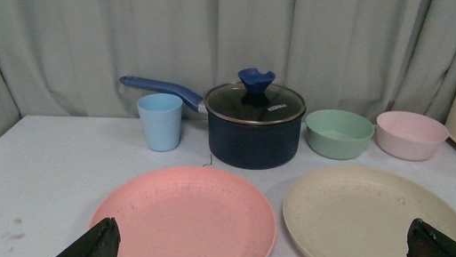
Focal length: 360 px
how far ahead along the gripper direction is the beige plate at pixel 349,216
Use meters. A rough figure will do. About 0.29 m.
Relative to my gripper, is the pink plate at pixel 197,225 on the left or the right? Left, that's it.
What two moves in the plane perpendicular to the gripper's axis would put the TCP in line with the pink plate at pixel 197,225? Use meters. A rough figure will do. Shift 0.04 m left and 0.25 m down.
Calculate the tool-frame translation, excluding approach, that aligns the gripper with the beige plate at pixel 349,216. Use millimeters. Go 162 mm right and 253 mm down.
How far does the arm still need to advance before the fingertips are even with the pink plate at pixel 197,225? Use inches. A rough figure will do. Approximately 11 in.
